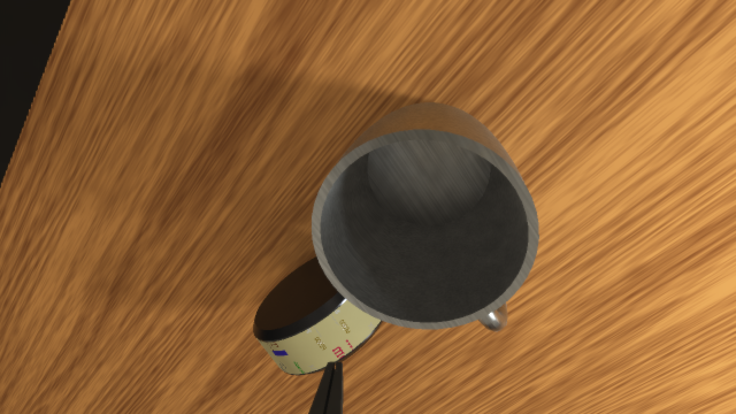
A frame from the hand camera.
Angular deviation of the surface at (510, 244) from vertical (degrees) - 1°
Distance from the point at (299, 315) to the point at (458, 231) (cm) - 10.4 centimeters
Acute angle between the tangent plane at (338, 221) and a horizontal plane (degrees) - 88°
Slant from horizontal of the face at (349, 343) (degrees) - 34°
